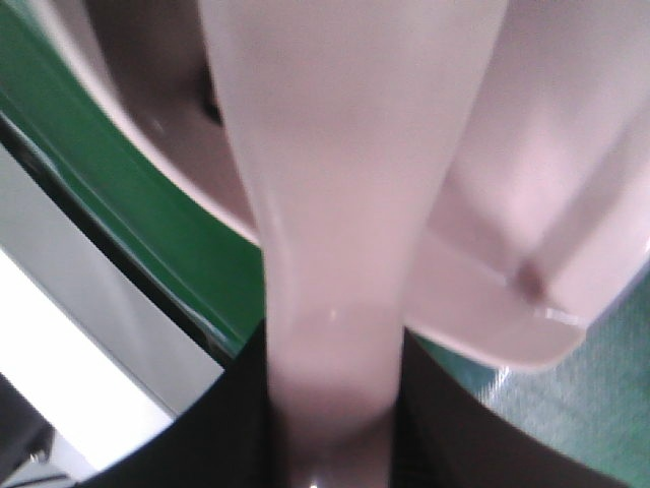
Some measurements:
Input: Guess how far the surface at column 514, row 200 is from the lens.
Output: 16.5 cm.
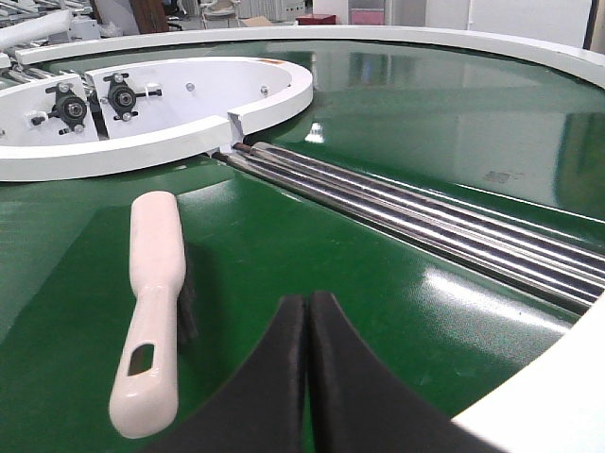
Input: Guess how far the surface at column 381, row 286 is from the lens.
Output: 36.8 cm.
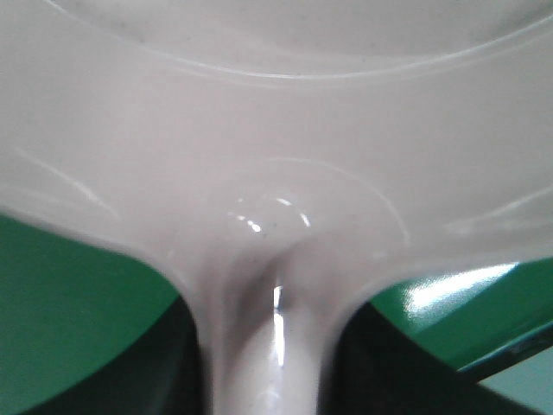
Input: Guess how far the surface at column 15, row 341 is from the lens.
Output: 25.8 cm.
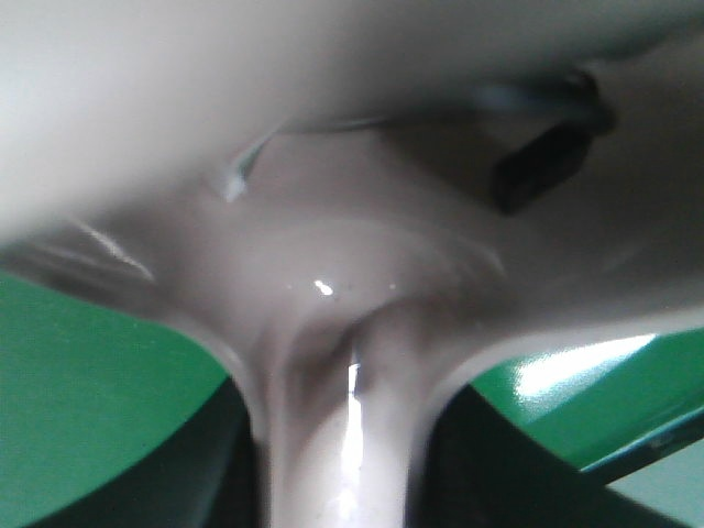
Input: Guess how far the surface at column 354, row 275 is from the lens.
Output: 10.9 cm.
